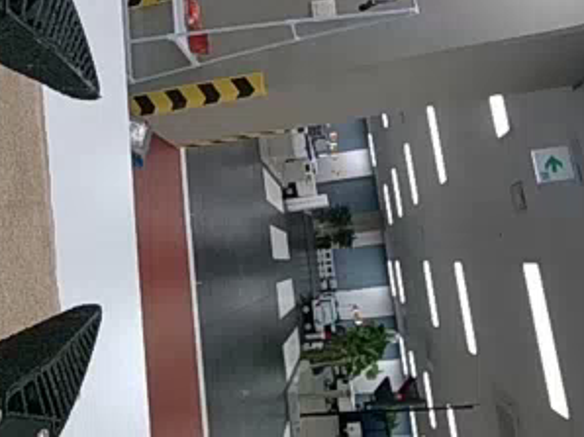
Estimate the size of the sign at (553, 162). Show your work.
Actual size ~ 22.1 cm
Opposite edges: (551, 147), (556, 180)
Size in the image = sqrt((556 - 551)**2 + (180 - 147)**2) = 33 px
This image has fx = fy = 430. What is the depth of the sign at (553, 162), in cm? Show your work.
Depth = focal length * actual size / size in the image = 430 * 22.1 / 33 = 288.0 cm
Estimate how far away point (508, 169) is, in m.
3.950
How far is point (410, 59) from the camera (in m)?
2.130
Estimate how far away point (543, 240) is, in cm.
343.7
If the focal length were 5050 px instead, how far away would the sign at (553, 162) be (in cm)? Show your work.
Depth = focal length * actual size / size in the image = 5050 * 22.1 / 33 = 3382.0 cm
